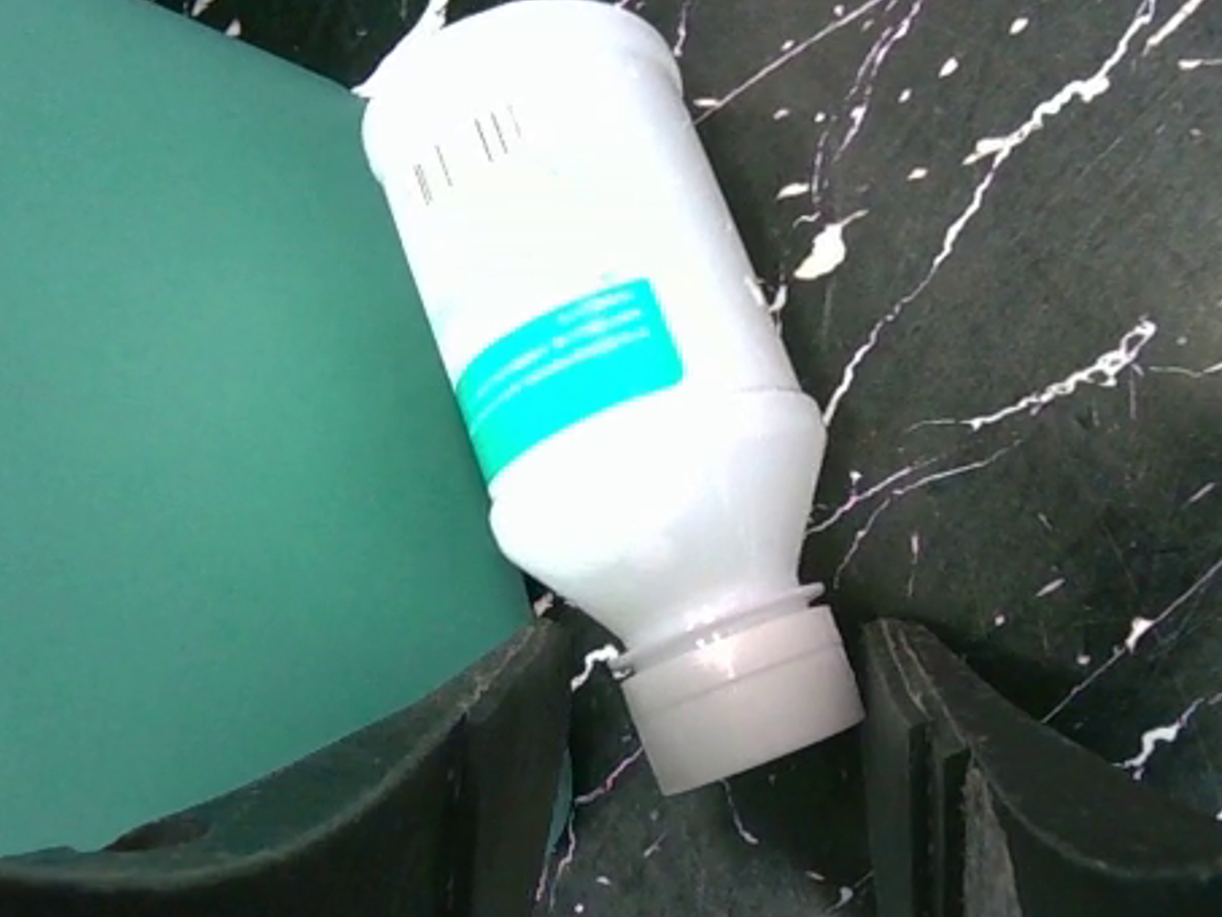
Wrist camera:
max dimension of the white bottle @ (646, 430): 9.8 cm
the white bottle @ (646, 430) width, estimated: 4.0 cm
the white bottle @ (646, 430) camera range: 12.4 cm
